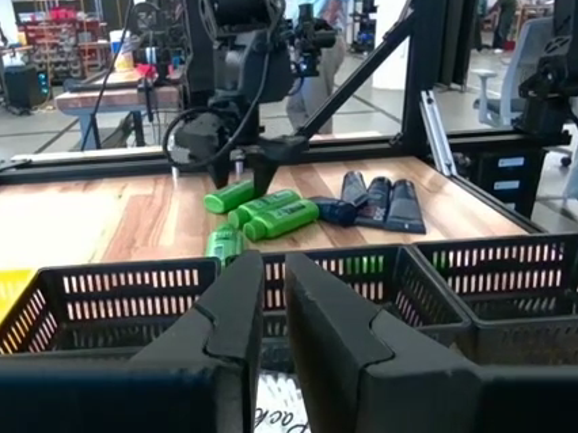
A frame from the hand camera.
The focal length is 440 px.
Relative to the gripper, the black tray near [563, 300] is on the right.
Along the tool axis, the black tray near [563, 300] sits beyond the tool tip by 271 mm.
